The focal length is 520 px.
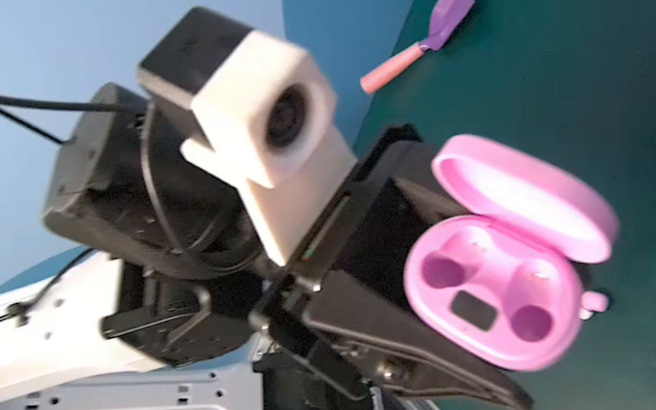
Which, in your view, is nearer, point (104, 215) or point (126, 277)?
point (104, 215)

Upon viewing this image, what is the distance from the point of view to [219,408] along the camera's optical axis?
1.509 ft

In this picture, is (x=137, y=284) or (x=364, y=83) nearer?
(x=137, y=284)

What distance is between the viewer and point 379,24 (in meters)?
0.770

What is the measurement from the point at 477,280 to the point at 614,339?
0.299 metres

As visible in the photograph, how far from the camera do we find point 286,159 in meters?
0.154

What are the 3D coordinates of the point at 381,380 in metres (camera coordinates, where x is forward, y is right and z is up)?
(0.195, 0.022, -0.062)

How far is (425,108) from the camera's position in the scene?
66.5 centimetres

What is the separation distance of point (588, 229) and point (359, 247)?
0.281 ft

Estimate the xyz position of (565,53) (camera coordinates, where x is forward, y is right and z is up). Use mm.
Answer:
(496, 241, 145)

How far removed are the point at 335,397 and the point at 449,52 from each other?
16.24 inches

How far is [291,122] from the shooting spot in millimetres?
153

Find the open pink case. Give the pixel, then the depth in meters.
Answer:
(495, 292), 0.145 meters

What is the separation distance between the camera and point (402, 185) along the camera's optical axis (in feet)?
0.623

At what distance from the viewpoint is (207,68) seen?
0.149 metres

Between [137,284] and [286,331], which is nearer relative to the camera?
[286,331]

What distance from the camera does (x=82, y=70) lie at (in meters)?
0.677

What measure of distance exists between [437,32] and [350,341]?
0.561 m
